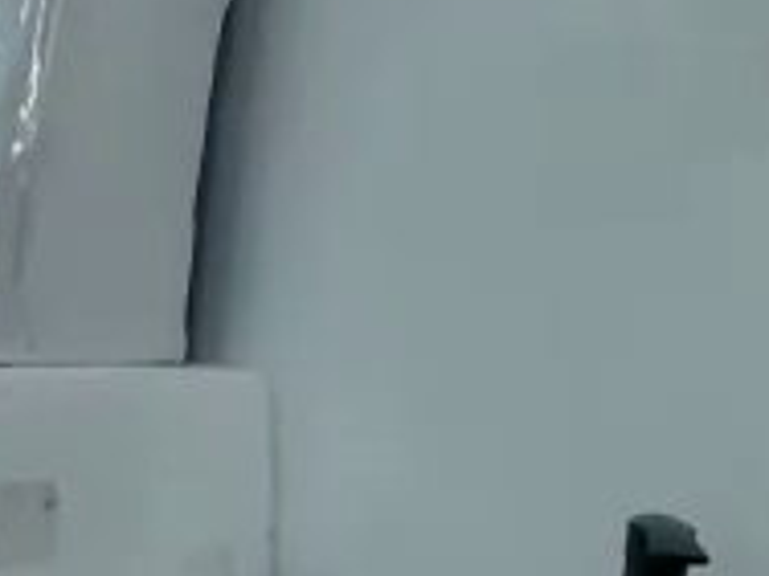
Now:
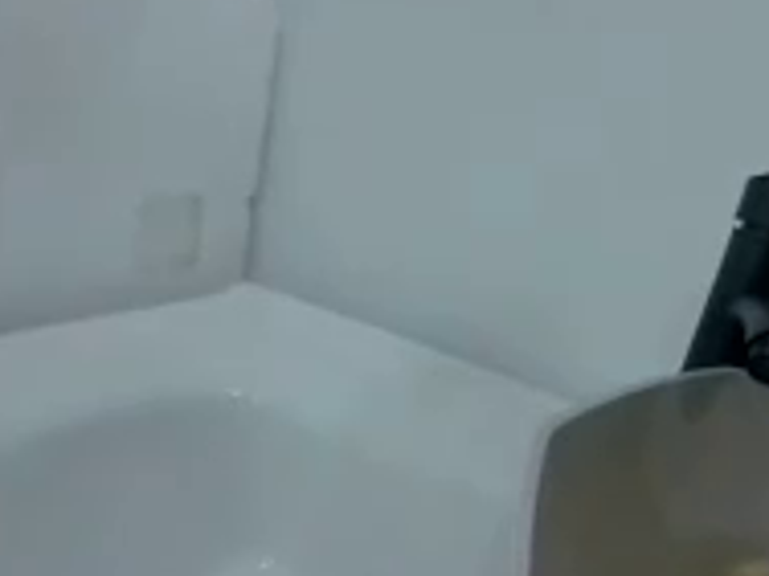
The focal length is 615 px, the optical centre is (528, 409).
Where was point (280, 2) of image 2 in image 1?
[268, 375]
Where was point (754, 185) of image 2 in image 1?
[631, 534]
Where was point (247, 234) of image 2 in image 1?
[271, 562]
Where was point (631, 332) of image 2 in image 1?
out of view
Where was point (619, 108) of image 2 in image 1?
[542, 440]
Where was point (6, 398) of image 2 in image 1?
out of view
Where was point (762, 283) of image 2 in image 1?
out of view
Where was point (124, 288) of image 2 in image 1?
out of view
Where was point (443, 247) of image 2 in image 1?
[427, 562]
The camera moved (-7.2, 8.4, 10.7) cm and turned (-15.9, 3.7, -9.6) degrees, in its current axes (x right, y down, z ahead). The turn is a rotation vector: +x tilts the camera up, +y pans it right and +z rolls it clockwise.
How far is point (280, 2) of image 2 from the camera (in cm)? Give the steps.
In image 1: (268, 375)
Lens distortion: too large to triangulate
Depth by eye ≈ 41.7 cm
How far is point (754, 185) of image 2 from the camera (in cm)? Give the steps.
In image 1: (631, 534)
Lens distortion: too large to triangulate
Depth by eye ≈ 27.5 cm
